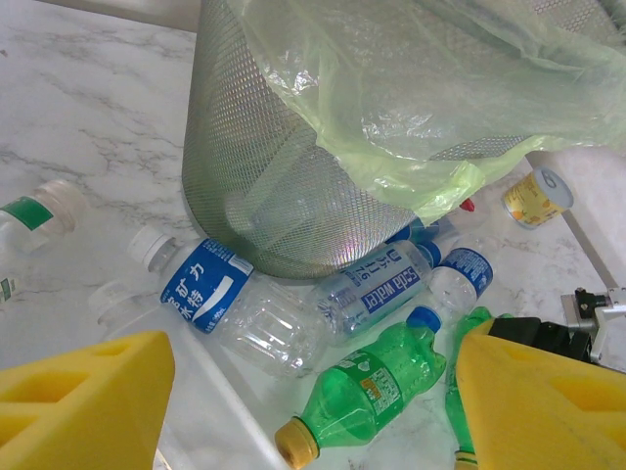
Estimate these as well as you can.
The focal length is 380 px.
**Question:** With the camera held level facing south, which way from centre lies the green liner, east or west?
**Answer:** West.

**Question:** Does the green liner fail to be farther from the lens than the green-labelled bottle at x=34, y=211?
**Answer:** Yes.

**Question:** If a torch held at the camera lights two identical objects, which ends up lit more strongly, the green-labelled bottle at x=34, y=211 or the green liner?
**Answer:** The green liner.

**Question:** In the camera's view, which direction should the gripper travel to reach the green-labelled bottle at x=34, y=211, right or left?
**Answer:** Left.

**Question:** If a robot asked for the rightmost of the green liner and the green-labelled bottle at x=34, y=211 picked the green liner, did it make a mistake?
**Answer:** No.

